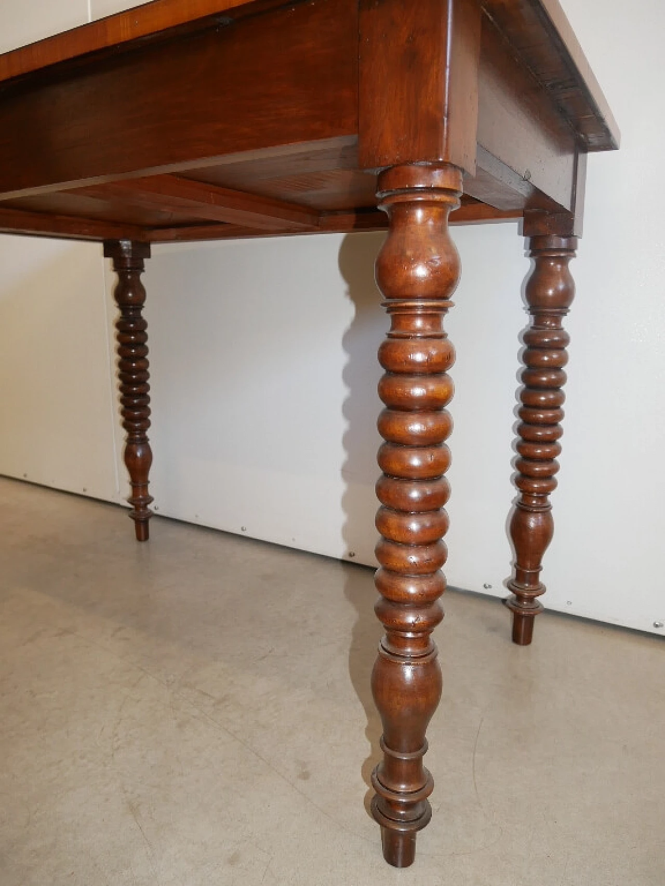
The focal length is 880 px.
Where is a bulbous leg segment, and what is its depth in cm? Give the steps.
Location: (414, 489)
Opposite edges: (403, 867), (425, 165)
Size in pixels = √((425 - 403)² + (867 - 165)²) = 702 px
Actual size ≈ 58.0 cm
Depth = focal length · actual size / size in pixels = 880 · 58.0 / 702 = 72.7 cm
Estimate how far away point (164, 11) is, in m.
0.71
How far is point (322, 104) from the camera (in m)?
0.69
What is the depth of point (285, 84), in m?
0.70
